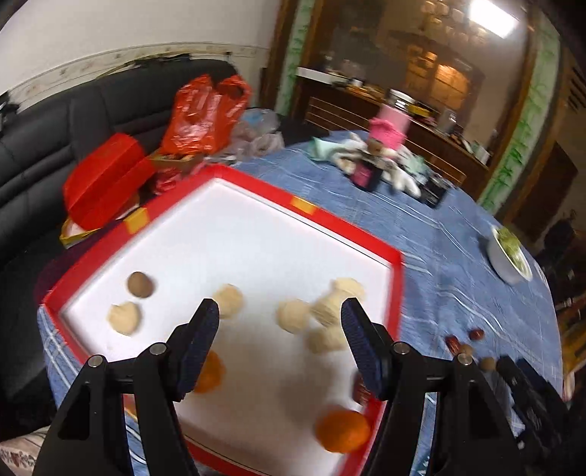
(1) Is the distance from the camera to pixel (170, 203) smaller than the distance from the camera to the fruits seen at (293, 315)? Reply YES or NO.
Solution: NO
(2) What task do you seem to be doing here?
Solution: Sorting or moving small round items
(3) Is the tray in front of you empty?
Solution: No, it holds several items.
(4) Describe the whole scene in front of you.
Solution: A large white tray with a red rim sits on a blue patterned cloth, holding several pale, brown and orange round items. Black gripper fingers reach in from the bottom edge, and more small items and a white bowl lie on the cloth to the right. Behind are a black padded seat, a red plastic bag, a pink container and a dark wooden cabinet with a mirror or glass above it.
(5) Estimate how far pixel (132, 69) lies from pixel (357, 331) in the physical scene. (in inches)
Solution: 49.6
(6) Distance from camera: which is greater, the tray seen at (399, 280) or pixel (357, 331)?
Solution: tray seen at (399, 280)
